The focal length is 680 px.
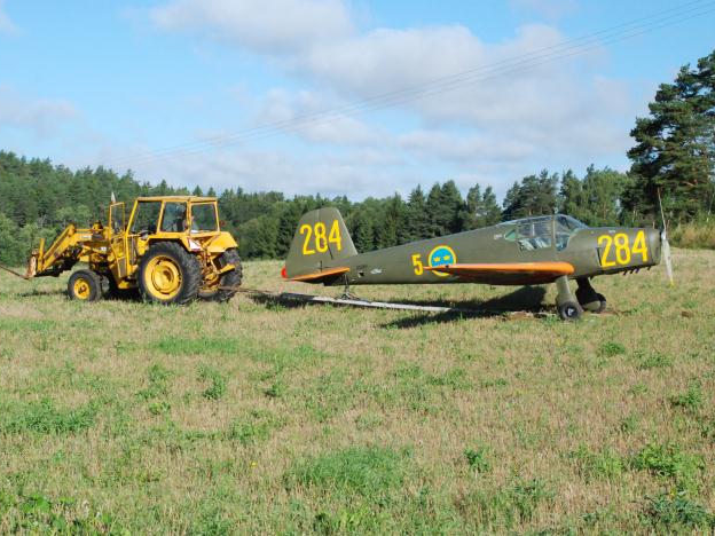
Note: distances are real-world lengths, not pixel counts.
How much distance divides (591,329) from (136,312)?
29.2ft

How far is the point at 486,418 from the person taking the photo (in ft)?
21.4

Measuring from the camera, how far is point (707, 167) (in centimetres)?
4756

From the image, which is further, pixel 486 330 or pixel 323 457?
pixel 486 330

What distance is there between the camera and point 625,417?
21.0 ft

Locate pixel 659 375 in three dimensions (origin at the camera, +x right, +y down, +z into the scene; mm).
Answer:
(3535, 1255, 8039)

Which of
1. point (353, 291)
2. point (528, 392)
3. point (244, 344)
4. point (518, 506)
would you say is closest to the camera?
point (518, 506)

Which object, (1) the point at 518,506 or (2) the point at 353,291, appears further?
(2) the point at 353,291

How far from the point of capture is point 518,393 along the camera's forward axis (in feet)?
24.6

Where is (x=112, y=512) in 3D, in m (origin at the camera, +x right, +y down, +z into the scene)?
(-1.60, 1.60, 4.43)

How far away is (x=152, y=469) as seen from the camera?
530 centimetres

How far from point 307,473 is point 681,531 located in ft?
8.13

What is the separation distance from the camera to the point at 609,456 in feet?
17.3

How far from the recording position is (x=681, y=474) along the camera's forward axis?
4.88m

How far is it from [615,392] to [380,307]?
25.6ft

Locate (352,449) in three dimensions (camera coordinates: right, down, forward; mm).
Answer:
(-42, 1474, 5531)

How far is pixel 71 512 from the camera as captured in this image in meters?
4.41

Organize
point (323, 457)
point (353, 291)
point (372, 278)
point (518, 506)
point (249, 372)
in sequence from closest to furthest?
1. point (518, 506)
2. point (323, 457)
3. point (249, 372)
4. point (372, 278)
5. point (353, 291)

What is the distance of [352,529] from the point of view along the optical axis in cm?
414

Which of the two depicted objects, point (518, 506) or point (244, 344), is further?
point (244, 344)

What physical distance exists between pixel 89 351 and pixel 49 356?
63 centimetres

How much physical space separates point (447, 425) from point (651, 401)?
7.21 feet

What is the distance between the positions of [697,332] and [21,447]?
940 cm
